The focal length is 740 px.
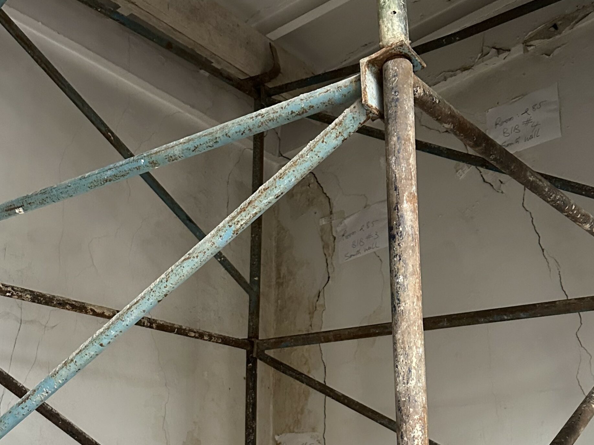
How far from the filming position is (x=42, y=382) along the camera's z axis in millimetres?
1385

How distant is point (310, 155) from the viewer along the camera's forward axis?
130cm

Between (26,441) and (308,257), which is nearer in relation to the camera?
(26,441)

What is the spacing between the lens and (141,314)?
4.36 feet

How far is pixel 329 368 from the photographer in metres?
3.14

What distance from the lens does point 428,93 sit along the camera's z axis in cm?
135

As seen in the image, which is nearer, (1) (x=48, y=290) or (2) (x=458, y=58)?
(1) (x=48, y=290)

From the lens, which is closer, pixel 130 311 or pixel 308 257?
pixel 130 311

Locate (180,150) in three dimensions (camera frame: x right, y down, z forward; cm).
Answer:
(-22, -14, 142)

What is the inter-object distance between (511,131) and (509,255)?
484 millimetres

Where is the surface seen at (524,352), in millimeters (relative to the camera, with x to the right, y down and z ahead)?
(789, 450, 2540)

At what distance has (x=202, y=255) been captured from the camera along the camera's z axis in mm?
1300

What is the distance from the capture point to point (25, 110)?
2.63 meters

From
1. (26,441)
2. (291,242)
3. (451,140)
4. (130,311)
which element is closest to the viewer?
(130,311)

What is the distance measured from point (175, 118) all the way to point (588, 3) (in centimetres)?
171

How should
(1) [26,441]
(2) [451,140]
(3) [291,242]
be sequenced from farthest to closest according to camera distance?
(3) [291,242] > (2) [451,140] > (1) [26,441]

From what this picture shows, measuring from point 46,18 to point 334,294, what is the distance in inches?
63.5

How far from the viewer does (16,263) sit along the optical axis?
8.18 feet

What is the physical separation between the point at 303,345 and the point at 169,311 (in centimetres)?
61

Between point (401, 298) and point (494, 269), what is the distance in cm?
164

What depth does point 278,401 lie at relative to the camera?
3.31 m

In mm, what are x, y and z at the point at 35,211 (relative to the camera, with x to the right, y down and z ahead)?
(-906, -39, 2579)

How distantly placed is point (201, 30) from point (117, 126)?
19.8 inches
